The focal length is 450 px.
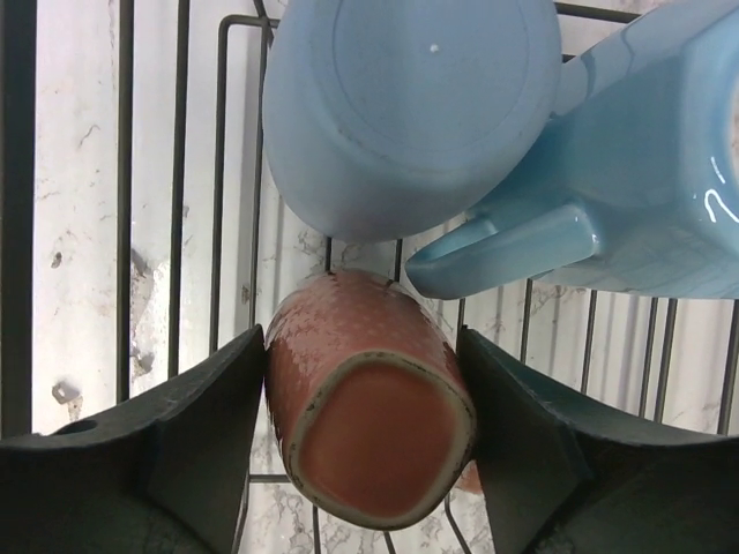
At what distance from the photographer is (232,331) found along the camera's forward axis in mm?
210

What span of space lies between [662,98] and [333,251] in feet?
0.477

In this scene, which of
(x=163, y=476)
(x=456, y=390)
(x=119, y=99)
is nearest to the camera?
(x=163, y=476)

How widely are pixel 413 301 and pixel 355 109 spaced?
3.02 inches

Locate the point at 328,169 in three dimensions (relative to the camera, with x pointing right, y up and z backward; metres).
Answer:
(-0.008, 0.023, -0.094)

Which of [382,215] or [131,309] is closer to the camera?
[382,215]

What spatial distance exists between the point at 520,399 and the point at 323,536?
0.179 meters

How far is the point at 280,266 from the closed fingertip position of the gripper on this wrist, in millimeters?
76

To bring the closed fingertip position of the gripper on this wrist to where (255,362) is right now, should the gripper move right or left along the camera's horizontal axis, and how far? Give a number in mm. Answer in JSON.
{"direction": "left", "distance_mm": 31}

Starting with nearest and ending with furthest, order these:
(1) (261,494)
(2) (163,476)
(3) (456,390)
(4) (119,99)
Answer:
1. (2) (163,476)
2. (3) (456,390)
3. (4) (119,99)
4. (1) (261,494)

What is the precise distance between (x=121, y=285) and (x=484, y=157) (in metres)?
0.179

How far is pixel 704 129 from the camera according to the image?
8.4cm

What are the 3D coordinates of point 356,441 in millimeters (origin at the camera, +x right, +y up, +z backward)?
(-3, -37, -102)

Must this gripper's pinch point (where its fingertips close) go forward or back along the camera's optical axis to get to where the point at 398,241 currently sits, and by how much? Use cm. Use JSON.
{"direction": "forward", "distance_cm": 6.3}

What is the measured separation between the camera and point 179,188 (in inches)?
7.92

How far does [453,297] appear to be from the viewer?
14.2 cm

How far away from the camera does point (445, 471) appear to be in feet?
0.350

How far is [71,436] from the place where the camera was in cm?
6.7

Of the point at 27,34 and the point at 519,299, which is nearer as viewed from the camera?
the point at 27,34

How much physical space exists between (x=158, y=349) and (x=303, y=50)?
16.9 centimetres

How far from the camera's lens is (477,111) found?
8.3 cm

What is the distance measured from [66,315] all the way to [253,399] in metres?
0.127

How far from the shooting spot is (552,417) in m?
0.078

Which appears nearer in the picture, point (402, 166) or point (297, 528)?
point (402, 166)

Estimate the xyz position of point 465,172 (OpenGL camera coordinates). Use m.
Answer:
(0.019, 0.020, -0.086)

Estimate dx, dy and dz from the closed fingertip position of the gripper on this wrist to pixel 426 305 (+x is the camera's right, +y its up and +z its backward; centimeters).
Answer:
(3.0, 0.8, -6.9)

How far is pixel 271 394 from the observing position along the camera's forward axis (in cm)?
12.2
